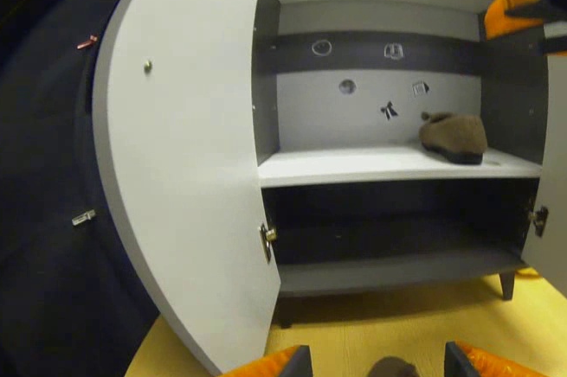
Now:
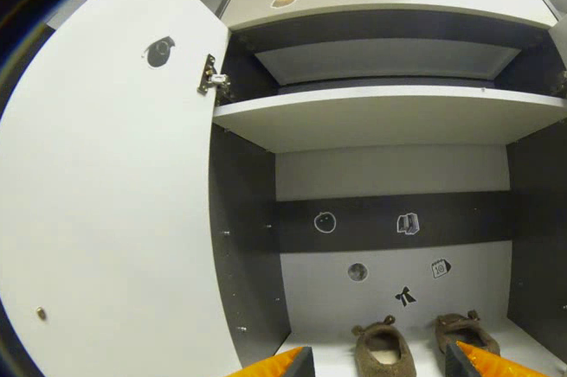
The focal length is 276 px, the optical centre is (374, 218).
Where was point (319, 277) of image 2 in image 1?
[312, 91]
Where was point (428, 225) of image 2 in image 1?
[411, 55]
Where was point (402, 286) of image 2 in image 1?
[386, 100]
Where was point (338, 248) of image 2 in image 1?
[332, 67]
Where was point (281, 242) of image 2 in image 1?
[279, 65]
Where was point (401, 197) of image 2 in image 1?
[389, 34]
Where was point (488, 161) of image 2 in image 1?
[463, 21]
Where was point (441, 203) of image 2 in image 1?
[422, 42]
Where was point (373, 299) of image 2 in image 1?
[360, 111]
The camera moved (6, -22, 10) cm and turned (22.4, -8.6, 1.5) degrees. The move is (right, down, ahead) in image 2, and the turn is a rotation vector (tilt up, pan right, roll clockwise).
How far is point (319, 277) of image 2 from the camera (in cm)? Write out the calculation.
Match in image 1: (312, 91)
Lens distortion: too large to triangulate
Estimated depth ≈ 56.0 cm
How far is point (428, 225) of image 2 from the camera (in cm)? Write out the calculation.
Match in image 1: (411, 55)
Lens distortion: too large to triangulate
Estimated depth ≈ 56.0 cm
